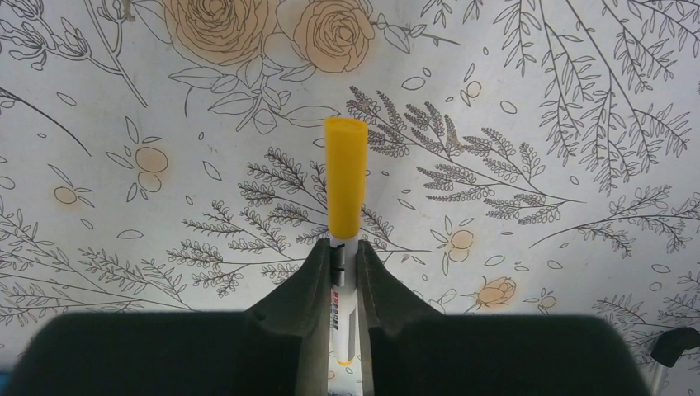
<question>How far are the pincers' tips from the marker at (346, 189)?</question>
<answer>~4.0 cm</answer>
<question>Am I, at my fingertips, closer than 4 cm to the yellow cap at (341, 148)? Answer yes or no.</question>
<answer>no</answer>
